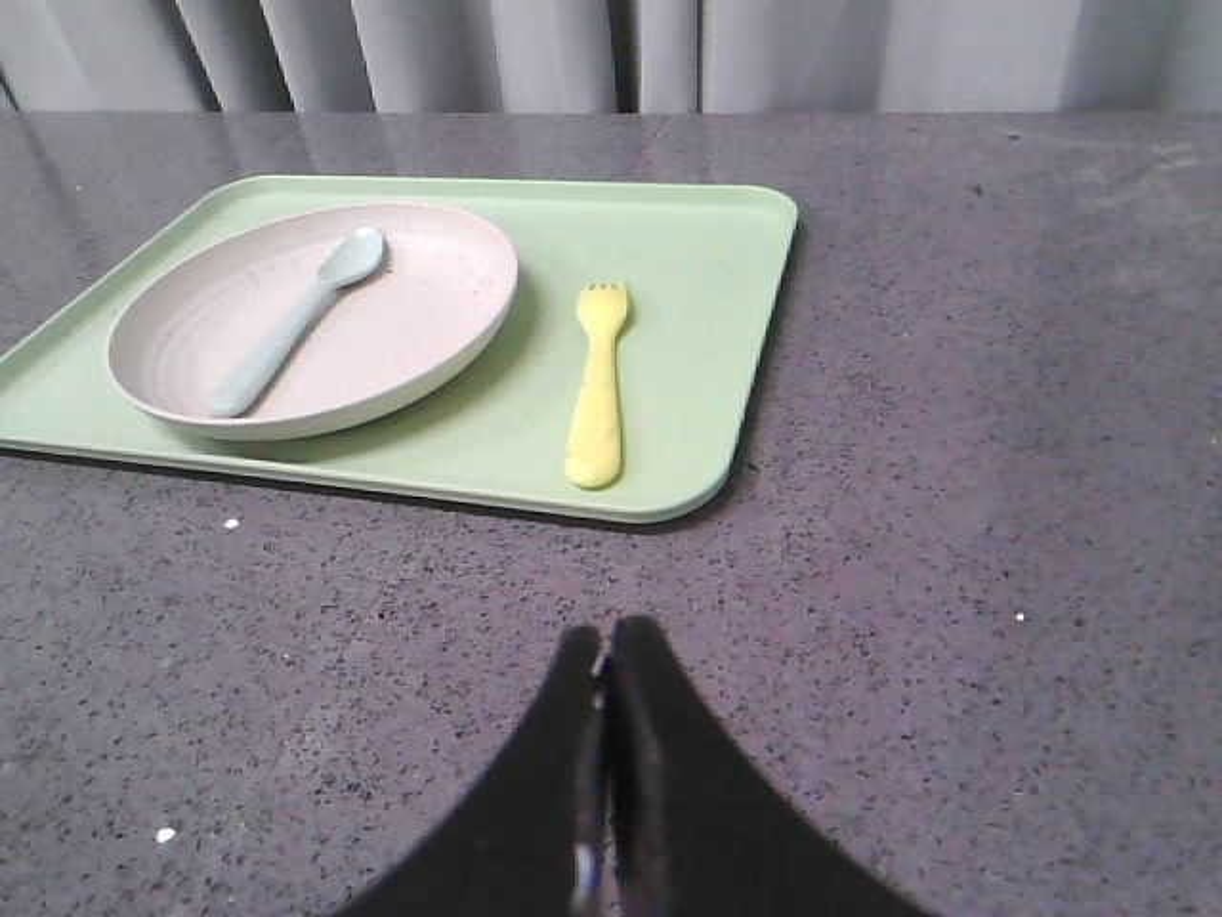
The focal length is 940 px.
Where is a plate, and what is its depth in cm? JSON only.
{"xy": [405, 329], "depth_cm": 46.7}
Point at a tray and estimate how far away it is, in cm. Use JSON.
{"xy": [697, 253], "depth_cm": 50.3}
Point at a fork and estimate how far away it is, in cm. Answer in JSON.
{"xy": [592, 457], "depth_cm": 37.6}
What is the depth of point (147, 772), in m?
0.298
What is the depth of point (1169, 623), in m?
0.298
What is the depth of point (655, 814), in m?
0.073
